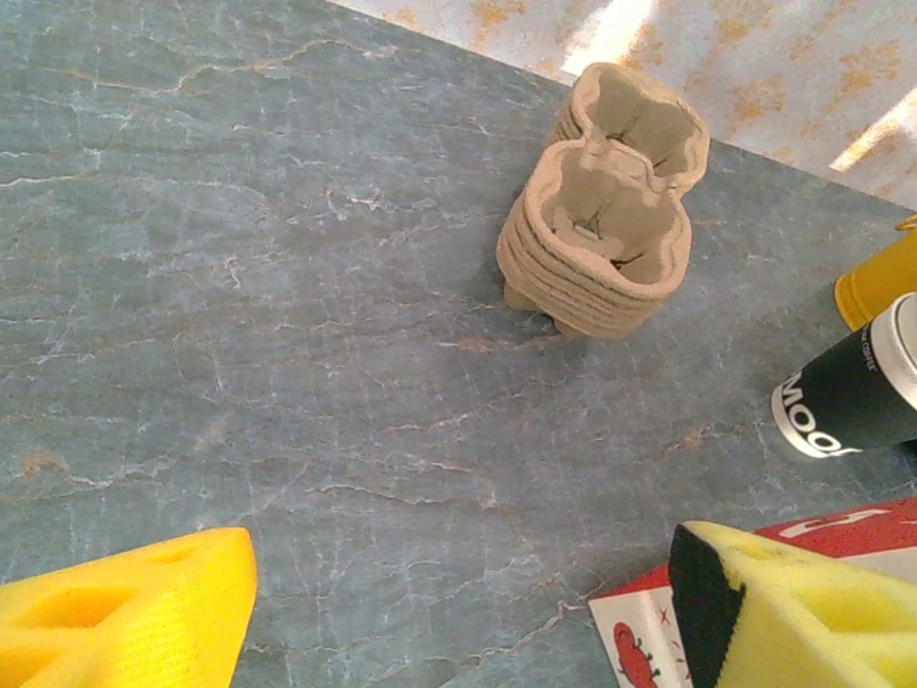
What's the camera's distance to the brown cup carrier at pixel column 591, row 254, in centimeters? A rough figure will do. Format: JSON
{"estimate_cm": 32}
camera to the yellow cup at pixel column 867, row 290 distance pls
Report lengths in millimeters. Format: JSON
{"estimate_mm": 483}
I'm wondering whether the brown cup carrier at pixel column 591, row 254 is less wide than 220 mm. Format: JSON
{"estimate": true}
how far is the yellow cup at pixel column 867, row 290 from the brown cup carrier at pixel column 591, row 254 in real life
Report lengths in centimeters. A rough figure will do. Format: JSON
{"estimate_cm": 33}
